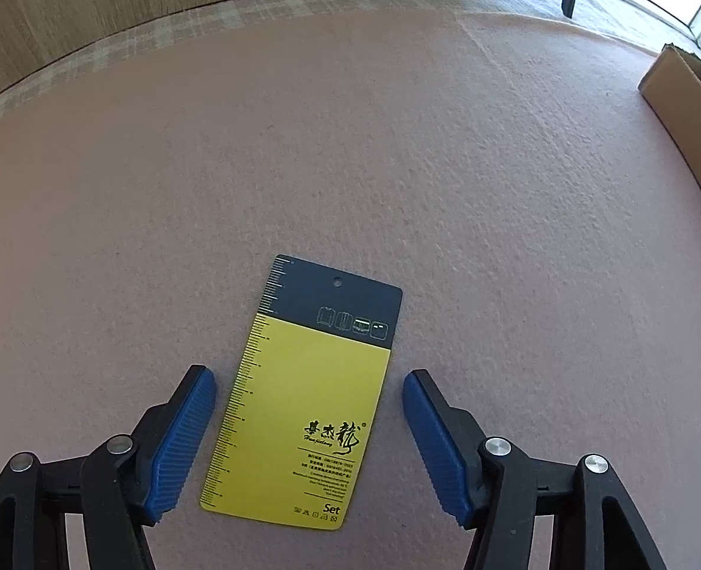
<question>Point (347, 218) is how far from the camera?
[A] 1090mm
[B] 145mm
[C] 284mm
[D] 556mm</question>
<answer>B</answer>
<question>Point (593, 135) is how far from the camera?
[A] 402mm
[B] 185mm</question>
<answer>B</answer>
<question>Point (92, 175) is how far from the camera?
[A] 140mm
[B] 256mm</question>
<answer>A</answer>
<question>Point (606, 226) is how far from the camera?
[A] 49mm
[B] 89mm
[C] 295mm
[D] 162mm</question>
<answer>D</answer>
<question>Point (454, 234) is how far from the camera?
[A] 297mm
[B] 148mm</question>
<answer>B</answer>
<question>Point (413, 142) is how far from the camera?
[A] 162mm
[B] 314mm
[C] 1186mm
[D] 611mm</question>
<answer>A</answer>
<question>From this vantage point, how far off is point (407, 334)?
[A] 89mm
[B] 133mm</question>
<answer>B</answer>
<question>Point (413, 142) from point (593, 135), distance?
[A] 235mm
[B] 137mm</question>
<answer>B</answer>
